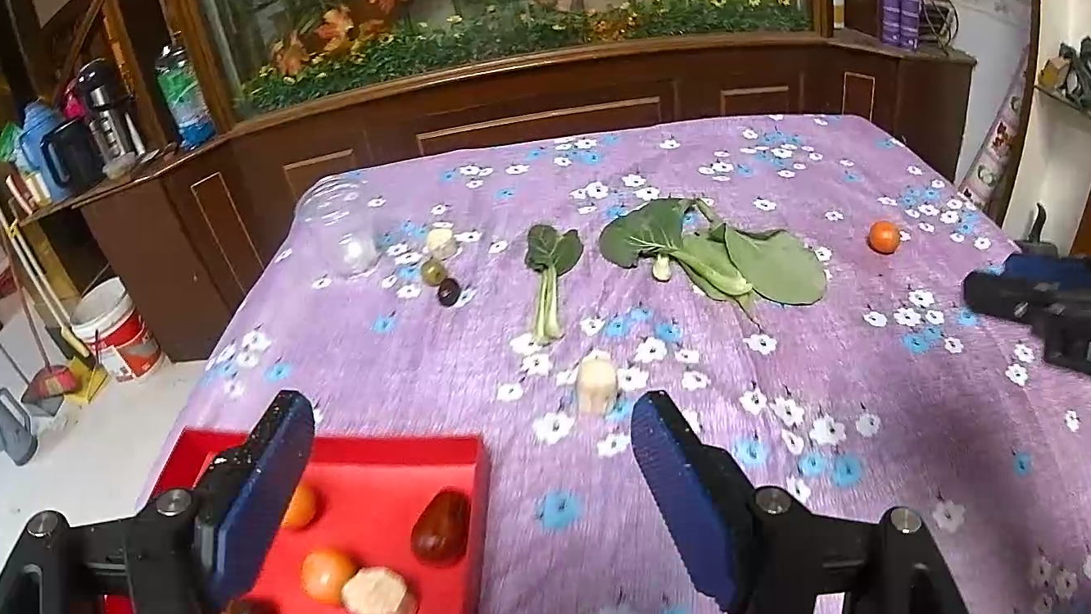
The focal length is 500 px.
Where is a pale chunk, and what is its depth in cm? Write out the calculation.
Location: (596, 384)
Edge pixels: (597, 352), (597, 416)
Size in the image = 416 − 352 = 64 px
Physical size ≈ 4.2 cm
Distance from the camera = focal length × physical size / size in the image = 500 × 4.2 / 64 = 32.8 cm
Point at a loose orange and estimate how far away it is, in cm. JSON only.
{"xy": [883, 236], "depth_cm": 35.9}
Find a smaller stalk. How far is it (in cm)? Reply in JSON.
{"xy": [550, 283], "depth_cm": 42.9}
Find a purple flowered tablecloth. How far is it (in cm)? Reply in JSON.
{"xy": [845, 489], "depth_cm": 21.7}
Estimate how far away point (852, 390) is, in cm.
27.1
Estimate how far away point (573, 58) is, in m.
1.196
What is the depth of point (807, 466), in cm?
24.1
